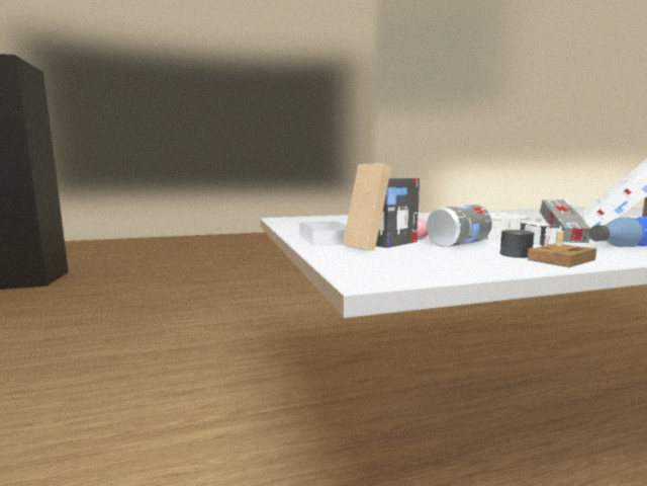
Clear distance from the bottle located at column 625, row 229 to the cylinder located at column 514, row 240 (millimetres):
154
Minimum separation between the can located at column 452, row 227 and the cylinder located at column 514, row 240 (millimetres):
59
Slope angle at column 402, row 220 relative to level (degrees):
90
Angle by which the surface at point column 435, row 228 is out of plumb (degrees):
0
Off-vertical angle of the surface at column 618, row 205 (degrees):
0
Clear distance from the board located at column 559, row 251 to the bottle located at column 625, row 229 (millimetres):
104
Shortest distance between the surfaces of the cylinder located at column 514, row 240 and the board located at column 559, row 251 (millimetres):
7
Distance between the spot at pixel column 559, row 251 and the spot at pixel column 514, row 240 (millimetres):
64
